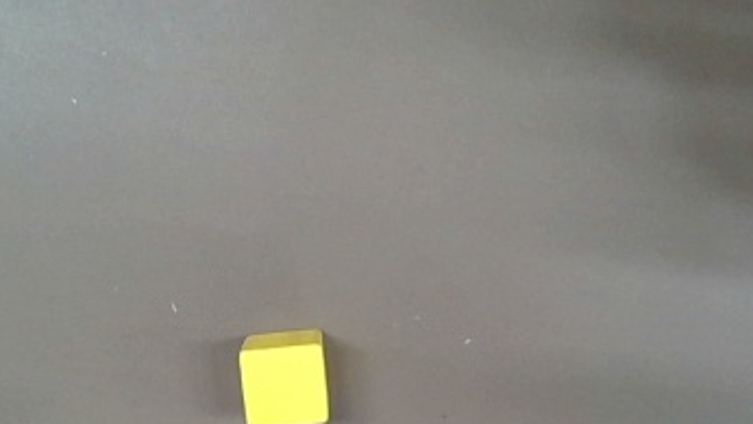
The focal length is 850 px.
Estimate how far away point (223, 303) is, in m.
0.548
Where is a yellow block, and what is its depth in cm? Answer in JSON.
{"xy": [281, 379], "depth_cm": 50.6}
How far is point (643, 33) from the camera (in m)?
0.509
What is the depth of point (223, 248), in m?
0.541
